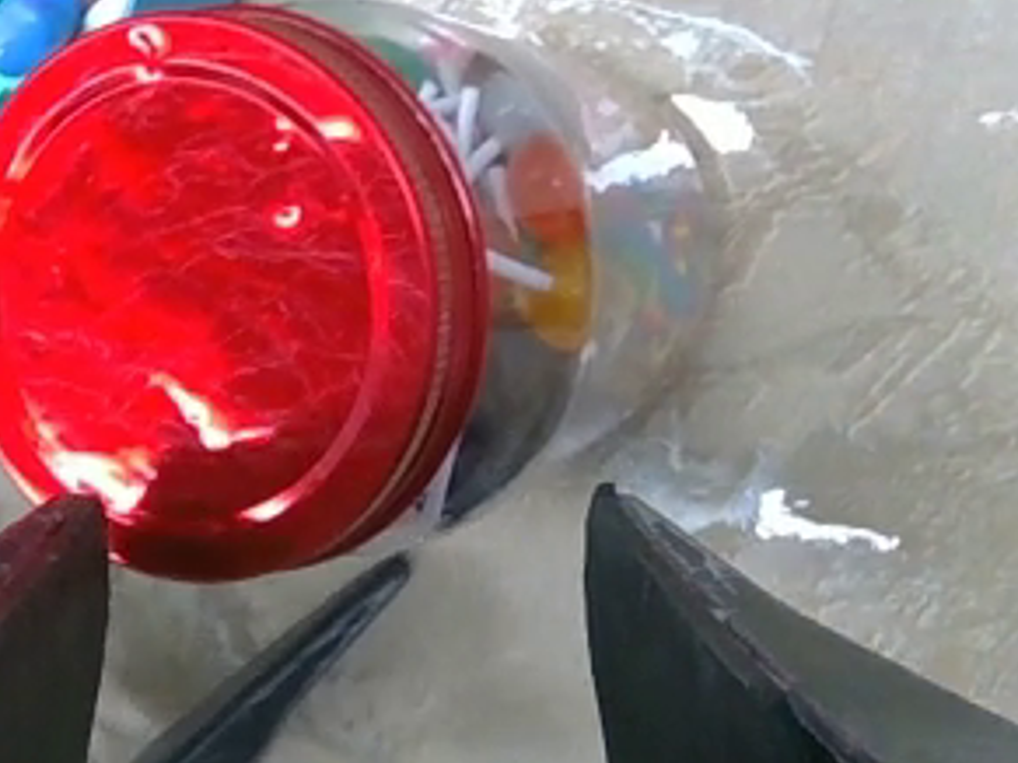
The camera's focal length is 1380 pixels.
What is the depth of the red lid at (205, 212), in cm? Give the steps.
Real span ~ 6.0 cm
Endpoints: (172, 14), (266, 573)
Apparent span = sqrt((266 - 172)**2 + (573 - 14)**2) = 567 px
Distance = focal length * real span / apparent span = 1380 * 6.0 / 567 = 14.6 cm
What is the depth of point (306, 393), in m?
0.143
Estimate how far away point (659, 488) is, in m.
0.260
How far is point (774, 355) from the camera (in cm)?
24.9
